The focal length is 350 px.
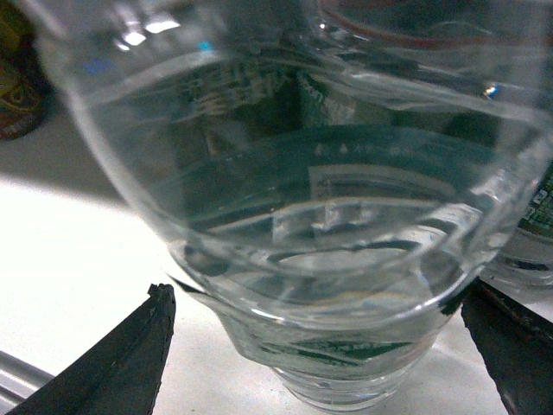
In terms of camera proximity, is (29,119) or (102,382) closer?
(102,382)

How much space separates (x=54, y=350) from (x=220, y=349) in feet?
0.30

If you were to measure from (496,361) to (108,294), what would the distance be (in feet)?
0.63

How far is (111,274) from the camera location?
0.21 m

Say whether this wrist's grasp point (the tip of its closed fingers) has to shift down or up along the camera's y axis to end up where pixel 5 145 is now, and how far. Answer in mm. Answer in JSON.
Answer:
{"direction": "up", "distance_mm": 84}

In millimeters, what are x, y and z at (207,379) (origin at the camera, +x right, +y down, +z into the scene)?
(-35, 77, 162)

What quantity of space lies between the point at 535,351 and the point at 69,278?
0.751ft

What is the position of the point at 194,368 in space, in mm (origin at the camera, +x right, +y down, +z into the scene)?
(-42, 74, 165)

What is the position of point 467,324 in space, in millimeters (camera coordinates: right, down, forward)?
(52, 31, 97)

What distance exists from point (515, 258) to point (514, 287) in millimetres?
22

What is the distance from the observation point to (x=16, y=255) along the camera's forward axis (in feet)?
0.74

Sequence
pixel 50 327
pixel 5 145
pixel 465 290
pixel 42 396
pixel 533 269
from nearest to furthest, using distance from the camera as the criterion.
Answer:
pixel 42 396
pixel 465 290
pixel 533 269
pixel 50 327
pixel 5 145

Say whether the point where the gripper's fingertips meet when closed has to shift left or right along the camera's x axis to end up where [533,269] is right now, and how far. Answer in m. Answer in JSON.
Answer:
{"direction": "right", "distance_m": 0.091}

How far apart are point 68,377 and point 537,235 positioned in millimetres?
142

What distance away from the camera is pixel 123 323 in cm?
8.1

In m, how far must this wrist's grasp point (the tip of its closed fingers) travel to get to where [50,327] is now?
0.17

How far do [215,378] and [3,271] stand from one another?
0.16m

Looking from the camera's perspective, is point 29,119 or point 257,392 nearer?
point 257,392

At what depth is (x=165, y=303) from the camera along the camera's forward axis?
0.304 feet

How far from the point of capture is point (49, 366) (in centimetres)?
17.7

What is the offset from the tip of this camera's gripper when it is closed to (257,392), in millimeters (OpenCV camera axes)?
(-21, 57, 54)

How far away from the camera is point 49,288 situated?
0.678 feet

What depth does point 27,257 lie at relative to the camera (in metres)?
0.22

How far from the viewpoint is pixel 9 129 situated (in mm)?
299

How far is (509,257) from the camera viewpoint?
5.47 inches

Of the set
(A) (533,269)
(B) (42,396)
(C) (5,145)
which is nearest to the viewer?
(B) (42,396)

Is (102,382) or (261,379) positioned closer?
(102,382)
